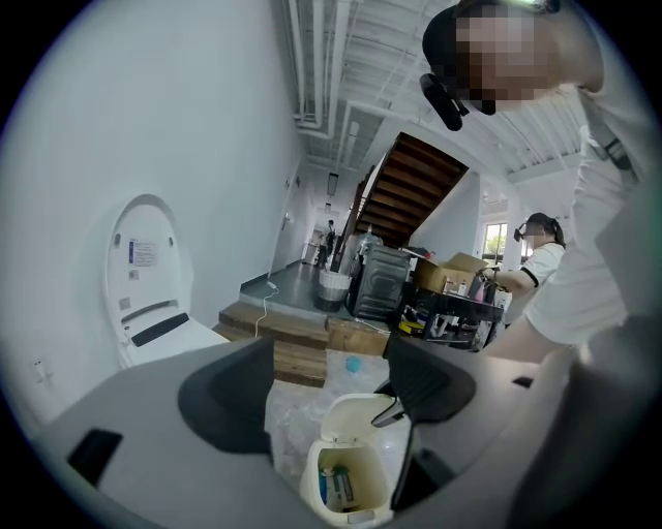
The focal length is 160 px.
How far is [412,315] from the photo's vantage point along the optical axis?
1.87 m

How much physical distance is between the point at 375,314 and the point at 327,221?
304.9 centimetres

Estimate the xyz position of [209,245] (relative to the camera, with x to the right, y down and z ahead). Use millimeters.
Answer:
(-842, -129, 895)

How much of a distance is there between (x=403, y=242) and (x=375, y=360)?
9.105 ft

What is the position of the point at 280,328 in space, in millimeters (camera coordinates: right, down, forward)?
(-452, 553, 1252)

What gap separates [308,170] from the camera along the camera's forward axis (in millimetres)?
3101

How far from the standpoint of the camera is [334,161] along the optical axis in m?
2.60

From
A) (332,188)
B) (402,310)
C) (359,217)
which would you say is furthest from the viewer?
(332,188)

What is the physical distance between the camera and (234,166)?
0.90m

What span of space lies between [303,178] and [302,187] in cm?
20.1

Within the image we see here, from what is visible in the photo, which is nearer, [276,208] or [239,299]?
[239,299]

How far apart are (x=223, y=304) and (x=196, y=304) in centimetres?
38.6

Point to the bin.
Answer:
[352,476]

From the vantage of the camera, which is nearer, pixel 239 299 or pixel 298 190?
pixel 239 299

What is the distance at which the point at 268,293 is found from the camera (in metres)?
1.70

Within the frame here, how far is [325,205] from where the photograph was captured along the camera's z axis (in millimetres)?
4226

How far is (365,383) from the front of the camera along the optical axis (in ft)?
3.45

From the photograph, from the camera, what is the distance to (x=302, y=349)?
1181 millimetres
